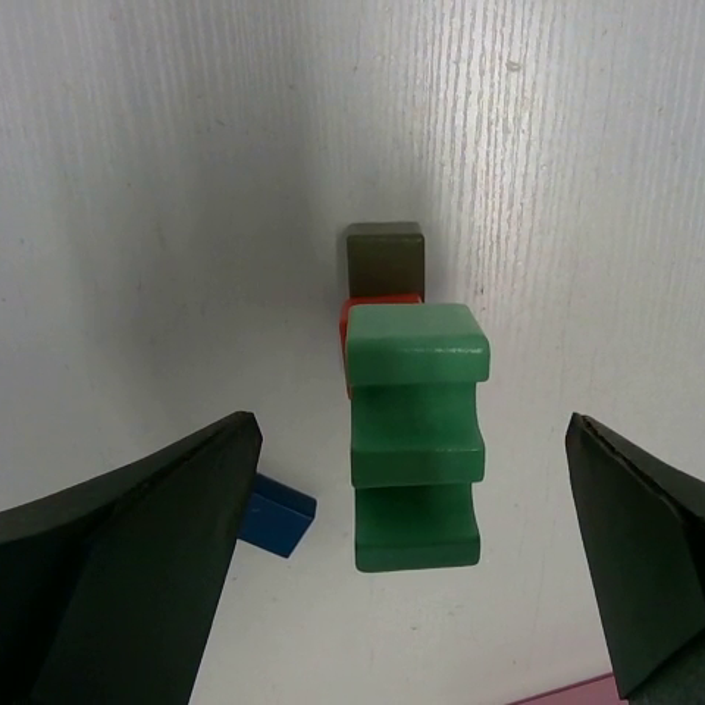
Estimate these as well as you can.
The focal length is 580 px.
- If the green stepped block seen at x=417, y=359 and the blue rectangular wooden block seen at x=281, y=513 traded places in a tray, with the blue rectangular wooden block seen at x=281, y=513 moving to where the green stepped block seen at x=417, y=359 is, which way in the image would the blue rectangular wooden block seen at x=281, y=513 move, left or right?
= right
- In a horizontally flipped copy of this photo, which side would the blue rectangular wooden block seen at x=281, y=513 be on compared with the green stepped block seen at x=417, y=359, right or left?
= right
